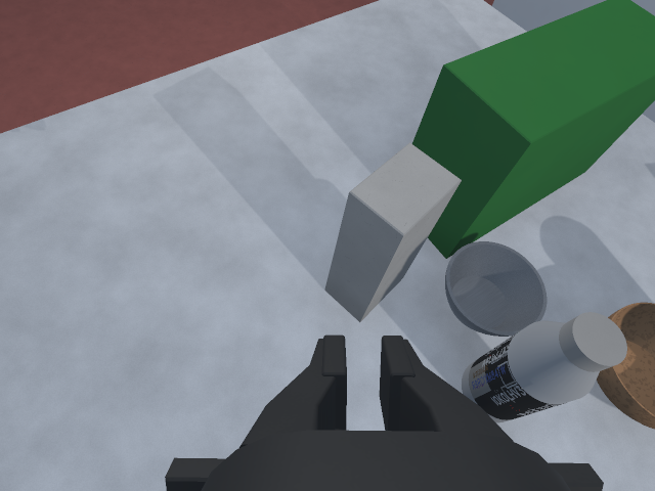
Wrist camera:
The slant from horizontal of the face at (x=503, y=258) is 71 deg.
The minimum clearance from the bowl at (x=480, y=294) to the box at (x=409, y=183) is 2.7 cm.
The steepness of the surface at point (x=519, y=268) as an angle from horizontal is 72 deg.
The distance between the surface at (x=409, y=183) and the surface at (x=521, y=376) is 13.8 cm.
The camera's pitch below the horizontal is 59 deg.
